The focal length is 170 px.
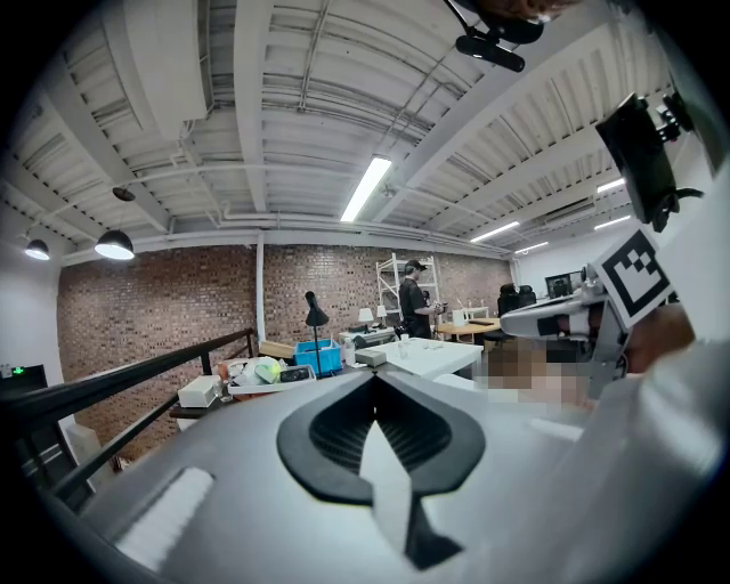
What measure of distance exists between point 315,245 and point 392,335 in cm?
205.4

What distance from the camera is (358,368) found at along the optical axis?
1.039m

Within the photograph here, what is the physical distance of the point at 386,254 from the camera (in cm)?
358.4

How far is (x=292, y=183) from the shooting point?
213.6cm

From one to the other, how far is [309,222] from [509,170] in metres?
3.406

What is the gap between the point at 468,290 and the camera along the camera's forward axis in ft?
14.650

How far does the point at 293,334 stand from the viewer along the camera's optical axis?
8.550 ft

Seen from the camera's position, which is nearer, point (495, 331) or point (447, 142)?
point (447, 142)

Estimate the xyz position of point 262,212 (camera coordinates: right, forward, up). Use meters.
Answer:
(-1.615, 2.249, 1.141)

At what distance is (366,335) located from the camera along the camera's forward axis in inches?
90.87

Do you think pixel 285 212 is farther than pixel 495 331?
Yes

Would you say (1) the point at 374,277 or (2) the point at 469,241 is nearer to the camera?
(1) the point at 374,277

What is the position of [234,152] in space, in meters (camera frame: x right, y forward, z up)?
(-1.534, 1.347, 1.542)

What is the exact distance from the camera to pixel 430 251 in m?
4.129

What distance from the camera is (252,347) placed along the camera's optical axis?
2309 mm

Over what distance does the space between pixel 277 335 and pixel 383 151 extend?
3.039m

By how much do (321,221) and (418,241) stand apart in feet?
7.661

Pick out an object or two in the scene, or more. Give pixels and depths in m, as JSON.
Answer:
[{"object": "cluttered shelf", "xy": [267, 372], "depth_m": 0.637}]
